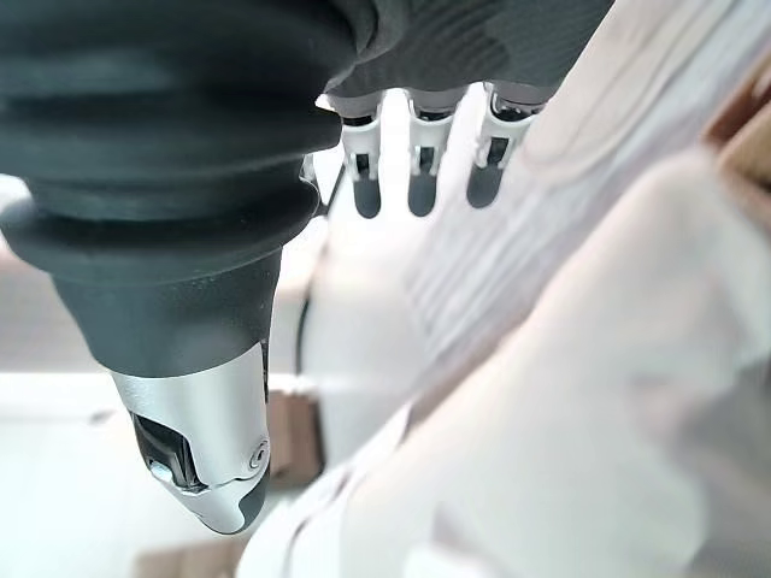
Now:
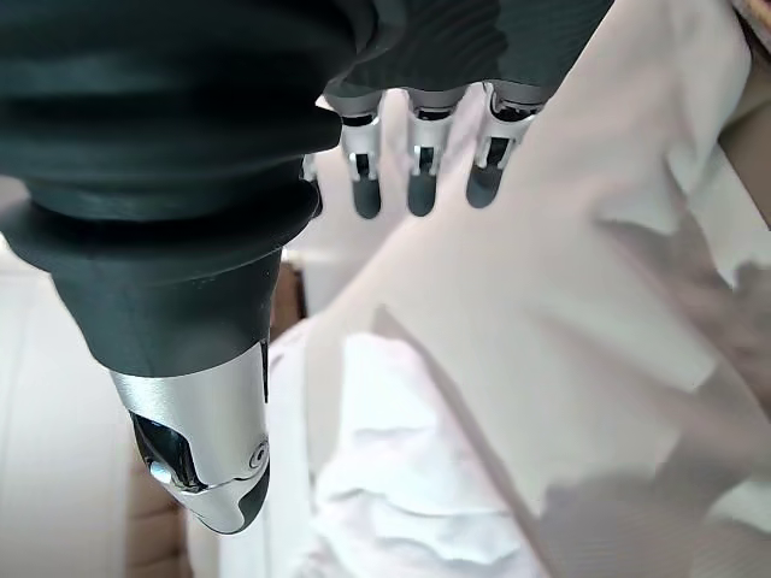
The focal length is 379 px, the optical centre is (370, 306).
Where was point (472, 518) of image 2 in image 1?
out of view
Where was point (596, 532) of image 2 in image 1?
out of view
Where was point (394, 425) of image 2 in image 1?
out of view
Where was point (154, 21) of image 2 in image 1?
on the gripper
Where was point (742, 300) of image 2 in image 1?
out of view
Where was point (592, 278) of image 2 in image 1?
[709, 483]
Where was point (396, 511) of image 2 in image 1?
out of view
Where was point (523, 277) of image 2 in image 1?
[629, 481]
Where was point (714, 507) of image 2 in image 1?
out of view
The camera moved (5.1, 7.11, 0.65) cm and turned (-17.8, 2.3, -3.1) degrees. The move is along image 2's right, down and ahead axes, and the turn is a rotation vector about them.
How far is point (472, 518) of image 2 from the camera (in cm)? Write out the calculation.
Same point in image 1: out of view, so can't triangulate
Depth by eye ≈ 28.6 cm
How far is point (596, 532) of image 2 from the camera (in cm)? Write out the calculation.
Same point in image 1: out of view, so can't triangulate
Depth by eye ≈ 26.3 cm
